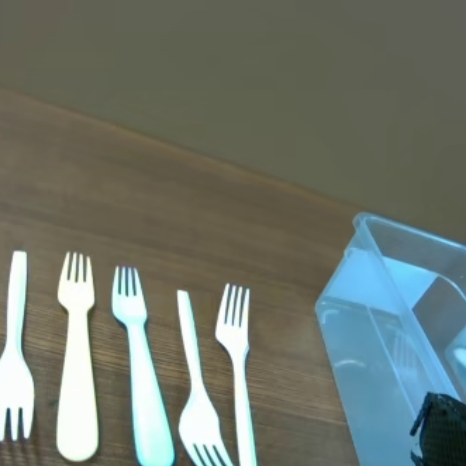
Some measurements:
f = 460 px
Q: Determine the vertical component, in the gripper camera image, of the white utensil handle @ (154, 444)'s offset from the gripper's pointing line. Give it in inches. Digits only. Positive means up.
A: -5.5
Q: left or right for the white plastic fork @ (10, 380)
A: left
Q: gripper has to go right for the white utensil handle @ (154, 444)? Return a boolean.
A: False
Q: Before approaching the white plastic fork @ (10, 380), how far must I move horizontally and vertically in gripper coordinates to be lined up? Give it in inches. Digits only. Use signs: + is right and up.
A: [-4.4, -4.2]
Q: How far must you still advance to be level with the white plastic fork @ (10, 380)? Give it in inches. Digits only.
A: 5.1
